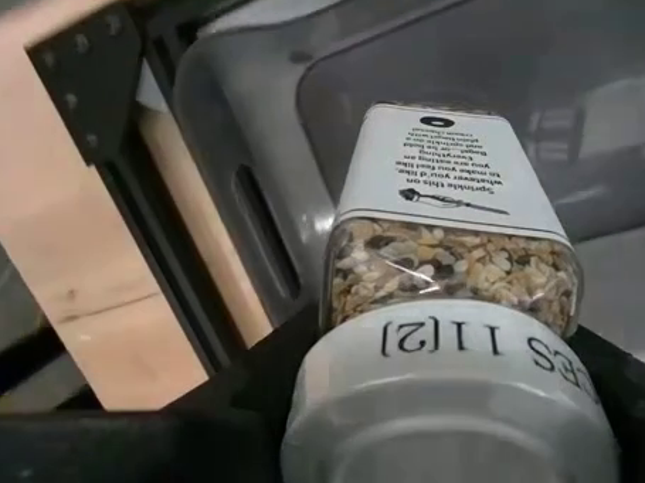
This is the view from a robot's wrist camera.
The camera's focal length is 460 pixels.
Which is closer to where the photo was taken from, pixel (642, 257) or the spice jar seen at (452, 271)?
The spice jar seen at (452, 271).

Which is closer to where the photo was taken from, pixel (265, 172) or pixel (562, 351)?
Pixel (562, 351).

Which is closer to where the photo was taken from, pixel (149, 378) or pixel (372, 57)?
Pixel (372, 57).

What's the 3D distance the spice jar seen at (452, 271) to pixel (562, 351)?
0.019 m.

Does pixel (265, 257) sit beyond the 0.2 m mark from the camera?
Yep.

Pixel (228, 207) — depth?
0.250 m.

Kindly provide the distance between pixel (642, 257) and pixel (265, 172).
0.191 m.

